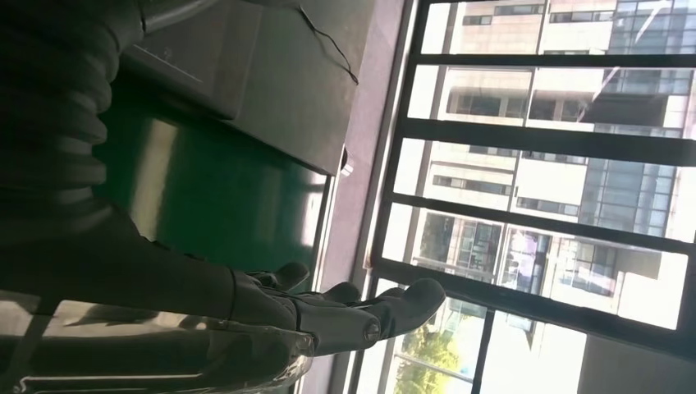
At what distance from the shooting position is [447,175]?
2486mm

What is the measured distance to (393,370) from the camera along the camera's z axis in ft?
8.15

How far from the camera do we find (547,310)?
6.774 feet

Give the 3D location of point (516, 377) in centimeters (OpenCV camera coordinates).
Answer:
(104.3, 107.9, 215.1)

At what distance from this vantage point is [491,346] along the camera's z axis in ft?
7.35

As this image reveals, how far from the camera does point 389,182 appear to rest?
2.58 meters

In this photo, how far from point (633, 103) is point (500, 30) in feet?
3.18

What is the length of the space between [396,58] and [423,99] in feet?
1.23

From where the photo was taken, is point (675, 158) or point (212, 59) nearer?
point (212, 59)

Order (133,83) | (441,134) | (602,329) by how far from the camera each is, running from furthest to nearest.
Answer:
(441,134)
(602,329)
(133,83)

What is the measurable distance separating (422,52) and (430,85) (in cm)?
24.2

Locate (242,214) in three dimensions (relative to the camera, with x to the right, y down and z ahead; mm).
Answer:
(-148, 19, 503)

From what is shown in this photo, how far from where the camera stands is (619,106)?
6.948 ft

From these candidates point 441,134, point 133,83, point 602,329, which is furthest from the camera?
point 441,134

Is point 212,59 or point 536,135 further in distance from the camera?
point 536,135

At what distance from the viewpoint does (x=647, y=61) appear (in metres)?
2.08

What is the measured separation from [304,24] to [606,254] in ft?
7.38

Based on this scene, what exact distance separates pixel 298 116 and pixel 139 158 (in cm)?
24.0

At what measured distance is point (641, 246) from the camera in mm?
1954

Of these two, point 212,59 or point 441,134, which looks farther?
point 441,134

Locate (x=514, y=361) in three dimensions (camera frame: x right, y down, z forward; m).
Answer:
(1.037, 0.991, 2.171)

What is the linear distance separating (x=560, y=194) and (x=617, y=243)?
0.41 meters

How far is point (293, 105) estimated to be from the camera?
51.2cm
